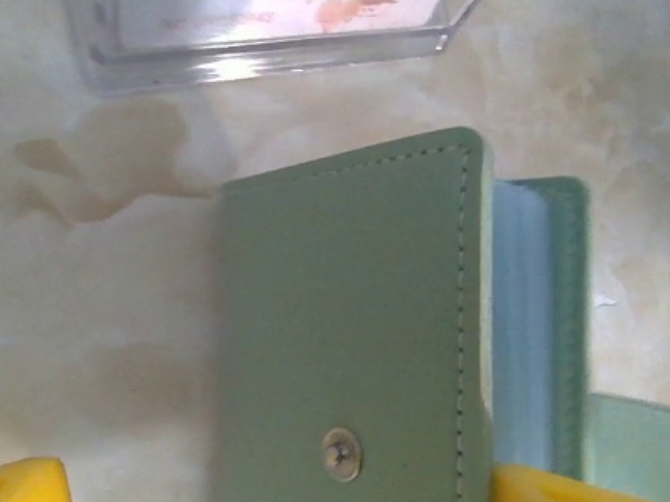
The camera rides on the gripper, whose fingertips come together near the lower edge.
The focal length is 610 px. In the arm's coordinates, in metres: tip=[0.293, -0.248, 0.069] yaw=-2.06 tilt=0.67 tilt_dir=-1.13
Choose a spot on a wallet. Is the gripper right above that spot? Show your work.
Wallet: at (386, 272)
Where the gripper would land: (171, 430)
Offset right in the image ≈ 0.017 m
Offset up in the image ≈ 0.033 m
Image right, in the arm's axes = (cos(yaw), sin(yaw)) = (cos(-2.06), sin(-2.06)) = (-0.470, -0.883)
Image up, in the arm's axes = (-sin(yaw), cos(yaw)) = (0.883, -0.470)
Move = offset right × image right + offset up × image up = 0.017 × (-0.470, -0.883) + 0.033 × (0.883, -0.470) = (0.021, -0.031) m
Target = tip + move = (0.293, -0.248) + (0.021, -0.031) = (0.314, -0.279) m
Distance to move = √(0.021² + (-0.031)²) = 0.037 m
Lined up (within 0.02 m)? 0.037 ≥ 0.02, so no
